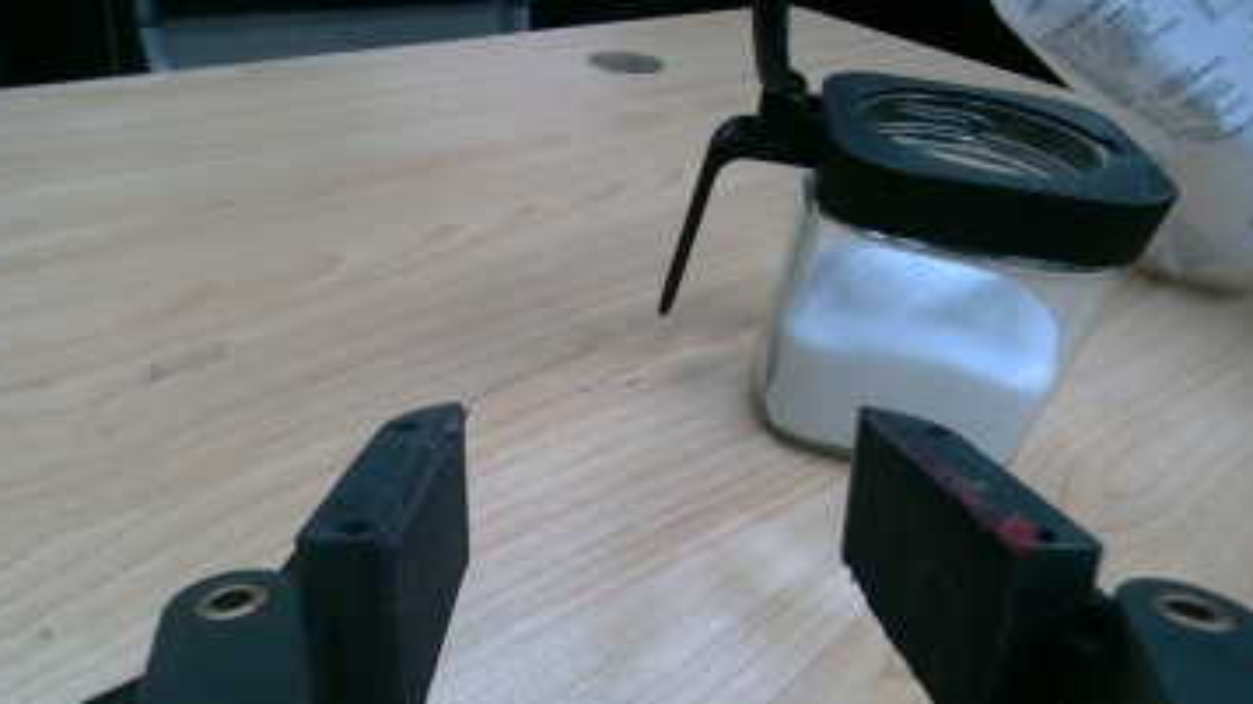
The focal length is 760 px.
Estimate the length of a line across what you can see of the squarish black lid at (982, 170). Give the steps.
Real span ≈ 7.0 cm
Opposite edges: (829, 149), (1175, 198)
Apparent span = sqrt((1175 - 829)^2 + (198 - 149)^2) = 349 px
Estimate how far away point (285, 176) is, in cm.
32.3
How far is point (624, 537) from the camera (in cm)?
18.3
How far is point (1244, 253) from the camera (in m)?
0.28
